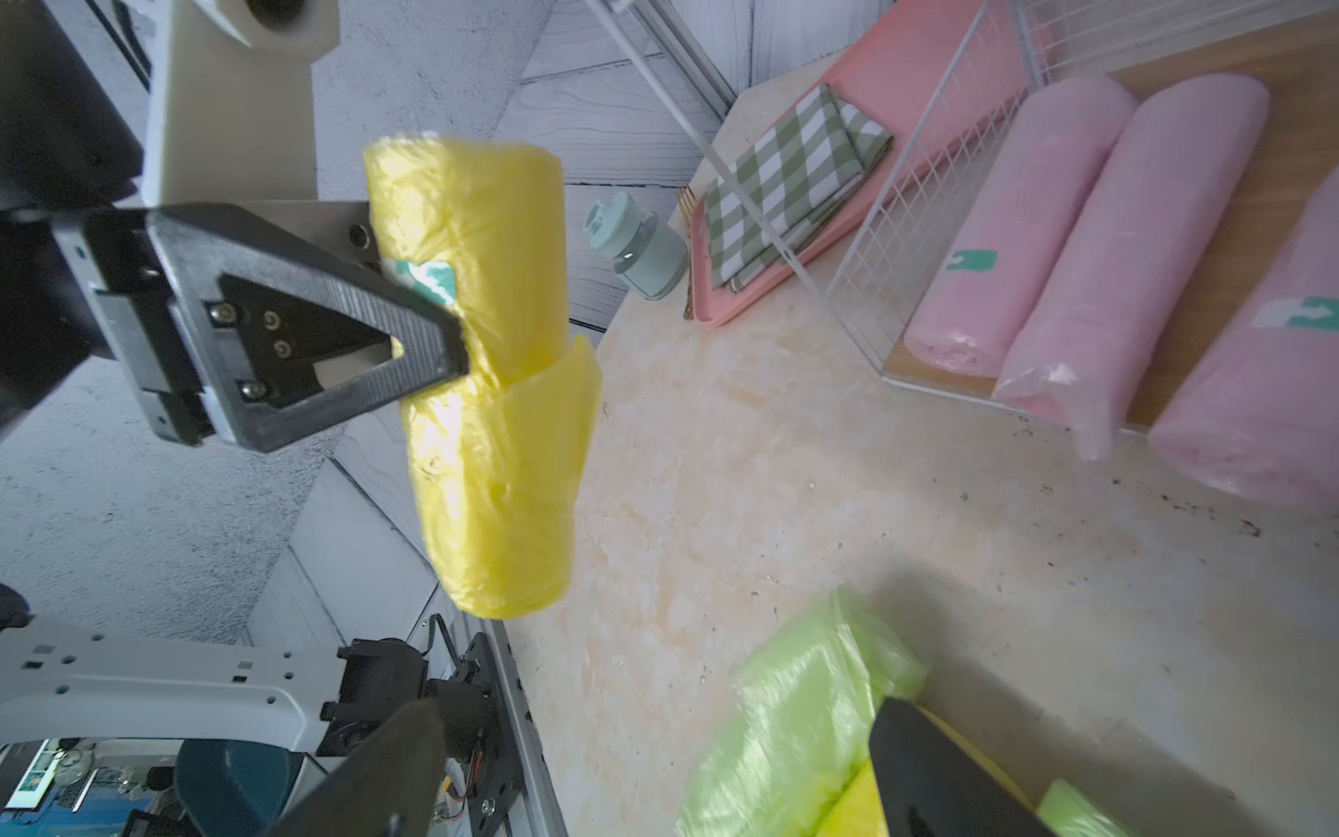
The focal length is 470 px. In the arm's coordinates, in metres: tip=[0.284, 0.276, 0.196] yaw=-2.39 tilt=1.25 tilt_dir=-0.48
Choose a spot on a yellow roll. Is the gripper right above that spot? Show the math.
Yellow roll: pixel (493, 450)
Where the gripper would land: (972, 775)
Gap right in the image ≈ -0.035 m
Gap up in the image ≈ 0.063 m
Image right, in the arm's axes = (cos(yaw), sin(yaw)) = (cos(-2.39), sin(-2.39)) = (-0.731, -0.683)
Image up, in the arm's axes = (-sin(yaw), cos(yaw)) = (0.683, -0.731)
Move = gap right * image right + gap up * image up = -0.035 * (-0.731, -0.683) + 0.063 * (0.683, -0.731) = (0.069, -0.022) m
Goal = tip + move = (0.284, 0.276) + (0.069, -0.022) = (0.353, 0.254) m
Distance to move = sqrt(0.069^2 + (-0.022)^2) = 0.072 m
Lined up (within 0.02 m)? 0.072 >= 0.02, so no
